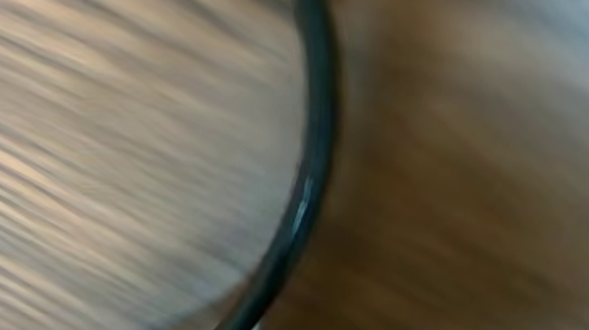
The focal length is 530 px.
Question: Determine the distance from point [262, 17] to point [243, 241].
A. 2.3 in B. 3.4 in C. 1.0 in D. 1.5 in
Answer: D.

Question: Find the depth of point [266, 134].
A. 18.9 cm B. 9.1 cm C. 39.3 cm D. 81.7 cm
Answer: B.

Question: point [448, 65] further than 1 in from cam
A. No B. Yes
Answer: B.

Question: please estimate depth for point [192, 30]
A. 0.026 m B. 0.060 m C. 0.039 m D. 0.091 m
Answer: D.

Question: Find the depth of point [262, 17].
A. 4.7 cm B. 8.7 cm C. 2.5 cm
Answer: B.

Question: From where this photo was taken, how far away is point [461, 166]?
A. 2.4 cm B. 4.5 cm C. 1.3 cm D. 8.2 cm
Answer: D.

